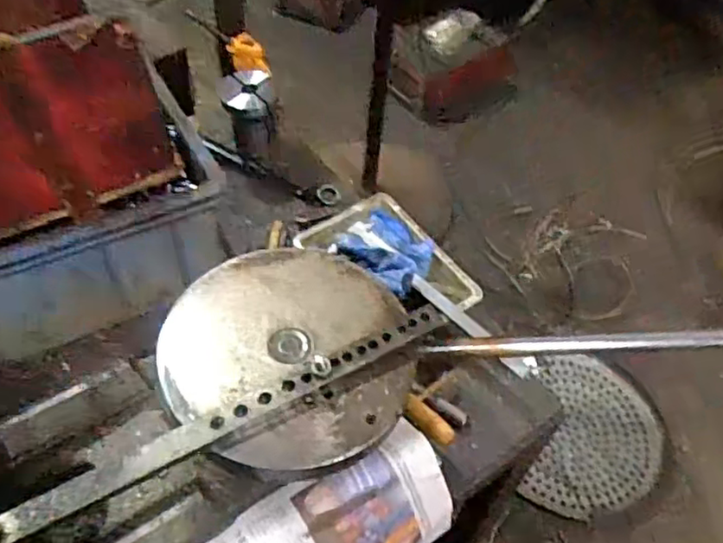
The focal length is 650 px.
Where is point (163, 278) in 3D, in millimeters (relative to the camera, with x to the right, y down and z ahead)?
(-200, 7, 654)

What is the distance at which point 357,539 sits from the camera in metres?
0.527

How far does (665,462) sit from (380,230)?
101.5 centimetres

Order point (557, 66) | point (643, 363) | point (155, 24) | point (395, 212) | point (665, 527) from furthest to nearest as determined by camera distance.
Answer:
point (557, 66), point (643, 363), point (665, 527), point (155, 24), point (395, 212)

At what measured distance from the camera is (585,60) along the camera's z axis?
2.315 meters

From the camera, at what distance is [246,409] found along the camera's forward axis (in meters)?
0.449

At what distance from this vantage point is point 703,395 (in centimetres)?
141.0

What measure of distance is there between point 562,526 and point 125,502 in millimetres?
1064

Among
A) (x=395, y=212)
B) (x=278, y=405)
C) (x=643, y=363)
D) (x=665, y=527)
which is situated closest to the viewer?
(x=278, y=405)

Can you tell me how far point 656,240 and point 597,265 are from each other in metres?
0.283

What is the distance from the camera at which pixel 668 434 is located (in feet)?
4.574

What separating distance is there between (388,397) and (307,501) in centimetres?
11.3

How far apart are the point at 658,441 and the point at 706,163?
87.6 cm

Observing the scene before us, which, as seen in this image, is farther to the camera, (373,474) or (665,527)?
(665,527)

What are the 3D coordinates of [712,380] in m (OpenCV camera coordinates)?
(0.767, 0.239, 1.422)

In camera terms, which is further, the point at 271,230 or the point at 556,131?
the point at 556,131

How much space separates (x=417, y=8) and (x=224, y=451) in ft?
6.748

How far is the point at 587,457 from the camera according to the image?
1364 millimetres

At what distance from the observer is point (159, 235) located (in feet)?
2.038

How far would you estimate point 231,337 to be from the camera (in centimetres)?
49.3

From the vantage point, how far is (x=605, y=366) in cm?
146.3

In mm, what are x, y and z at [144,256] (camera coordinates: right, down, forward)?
(-211, -15, 633)
